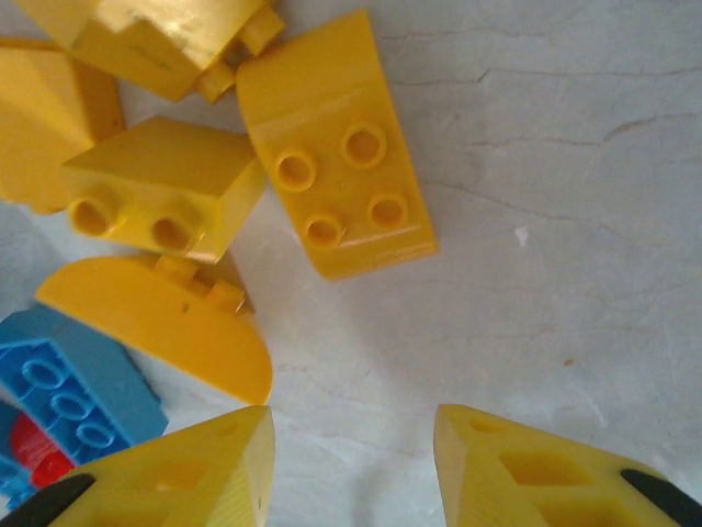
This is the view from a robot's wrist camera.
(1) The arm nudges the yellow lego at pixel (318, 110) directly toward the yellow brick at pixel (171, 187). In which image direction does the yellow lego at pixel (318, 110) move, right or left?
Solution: left
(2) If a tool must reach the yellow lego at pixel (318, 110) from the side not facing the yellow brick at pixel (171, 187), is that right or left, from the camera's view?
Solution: right
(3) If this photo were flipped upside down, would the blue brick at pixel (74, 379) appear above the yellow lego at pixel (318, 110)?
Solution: yes
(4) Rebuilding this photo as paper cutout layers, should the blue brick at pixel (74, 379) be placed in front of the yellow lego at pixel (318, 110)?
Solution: no
